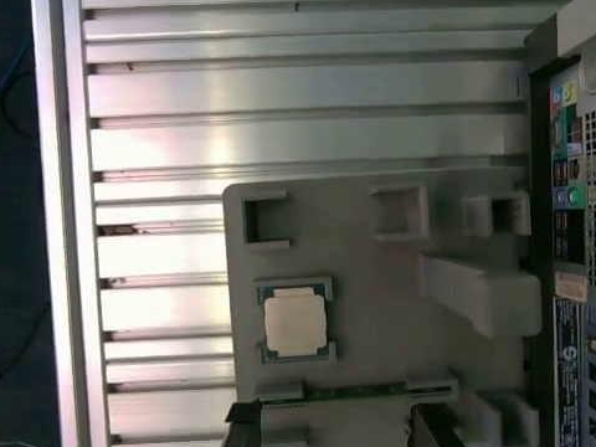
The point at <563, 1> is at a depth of 36.3 cm.
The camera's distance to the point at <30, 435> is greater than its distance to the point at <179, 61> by 83.0 cm.
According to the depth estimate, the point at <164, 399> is 37.1 cm from the camera.
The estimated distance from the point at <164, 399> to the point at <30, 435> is 106.5 cm.
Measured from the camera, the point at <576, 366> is 35.0 cm away.
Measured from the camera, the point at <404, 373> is 36.4 cm away.
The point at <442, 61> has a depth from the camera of 36.6 cm.
